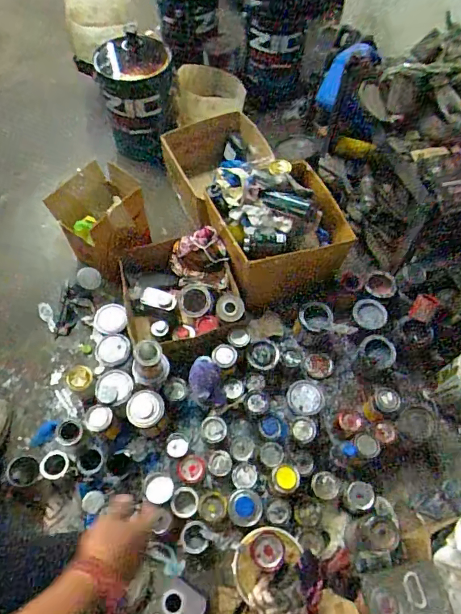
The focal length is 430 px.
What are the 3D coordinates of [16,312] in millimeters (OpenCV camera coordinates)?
(-785, 20, 1582)

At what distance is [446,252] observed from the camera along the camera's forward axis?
1.28 metres

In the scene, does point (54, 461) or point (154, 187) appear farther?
point (154, 187)

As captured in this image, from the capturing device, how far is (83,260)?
1568 mm

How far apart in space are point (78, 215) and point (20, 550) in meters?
1.03

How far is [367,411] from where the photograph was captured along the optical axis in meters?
1.36

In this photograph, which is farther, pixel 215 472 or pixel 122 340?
pixel 122 340

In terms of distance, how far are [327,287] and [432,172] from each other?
46.0 cm

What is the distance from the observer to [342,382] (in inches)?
56.24

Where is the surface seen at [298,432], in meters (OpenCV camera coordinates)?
(0.194, 0.356, 1.227)

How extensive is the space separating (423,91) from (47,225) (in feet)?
4.16

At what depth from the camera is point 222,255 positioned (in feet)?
4.90

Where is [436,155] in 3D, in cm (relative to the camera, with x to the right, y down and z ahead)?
(53.8, -39.7, 112.9)

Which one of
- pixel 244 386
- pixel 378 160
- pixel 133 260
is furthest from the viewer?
pixel 133 260

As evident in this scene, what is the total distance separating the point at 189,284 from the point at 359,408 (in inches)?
27.53

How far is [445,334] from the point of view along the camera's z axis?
1320 millimetres

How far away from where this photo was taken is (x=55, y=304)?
1.58 m

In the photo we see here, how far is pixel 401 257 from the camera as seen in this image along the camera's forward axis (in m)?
1.34

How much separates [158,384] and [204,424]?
184 mm

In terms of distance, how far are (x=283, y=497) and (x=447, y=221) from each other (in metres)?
0.92

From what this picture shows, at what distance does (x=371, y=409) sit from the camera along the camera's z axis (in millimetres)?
1354

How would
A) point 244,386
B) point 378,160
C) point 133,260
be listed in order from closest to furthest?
point 378,160 < point 244,386 < point 133,260

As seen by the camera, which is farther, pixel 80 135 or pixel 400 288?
pixel 80 135
